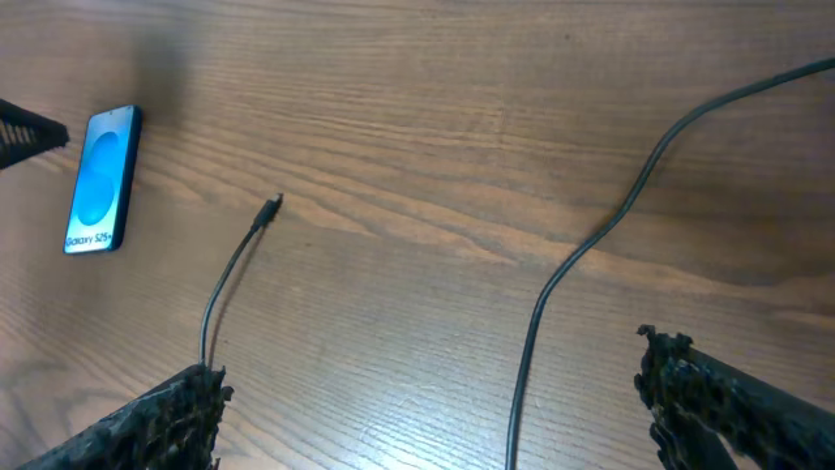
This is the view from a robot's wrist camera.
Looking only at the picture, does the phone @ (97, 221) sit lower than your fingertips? no
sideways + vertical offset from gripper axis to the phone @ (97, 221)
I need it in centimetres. left by 31.4 cm, then down by 9.0 cm
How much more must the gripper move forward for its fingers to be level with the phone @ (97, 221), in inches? 12.1 in
